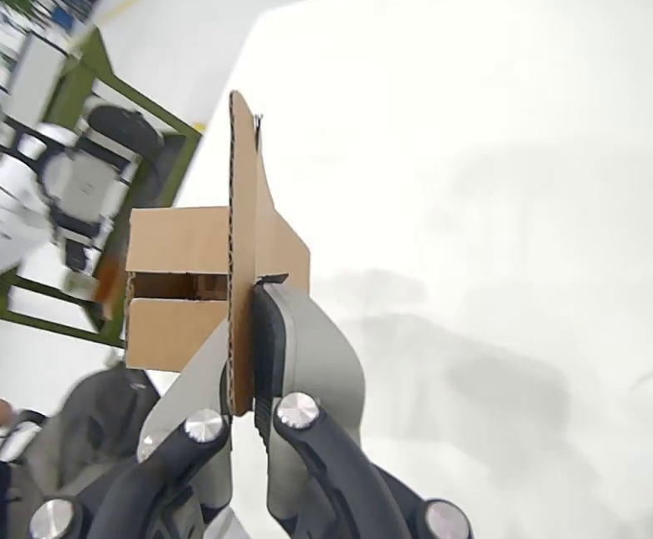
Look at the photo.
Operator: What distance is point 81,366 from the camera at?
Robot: About 220.4 centimeters.
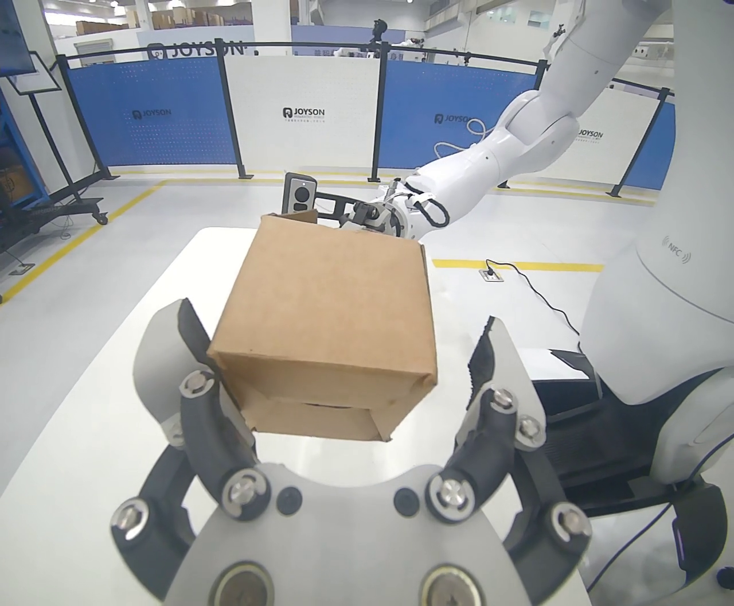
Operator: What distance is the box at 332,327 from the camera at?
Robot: About 9.2 centimeters.
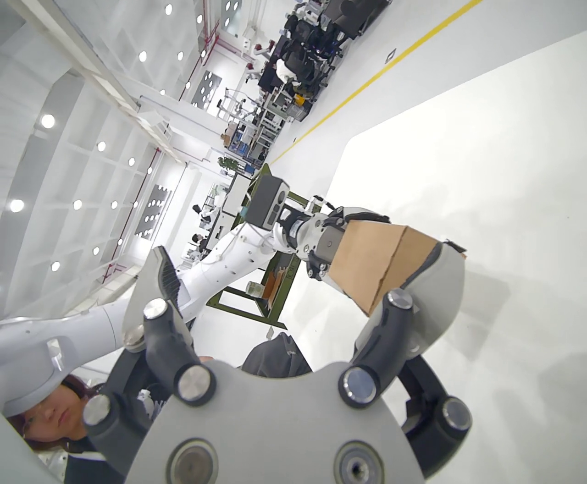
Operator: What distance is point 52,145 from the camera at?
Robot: About 336.3 centimeters.
